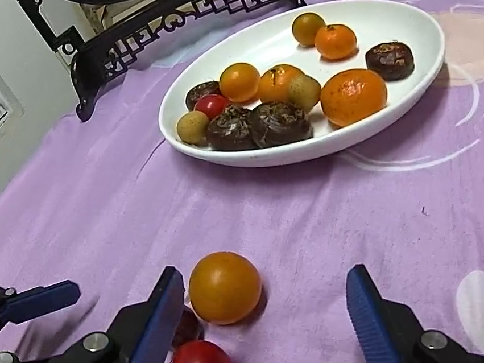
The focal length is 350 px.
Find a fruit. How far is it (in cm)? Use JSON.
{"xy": [226, 284], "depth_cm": 16.2}
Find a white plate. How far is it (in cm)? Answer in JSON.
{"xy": [267, 42], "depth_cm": 37.5}
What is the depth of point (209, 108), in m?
0.27
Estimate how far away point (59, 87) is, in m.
1.26
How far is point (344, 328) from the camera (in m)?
0.15
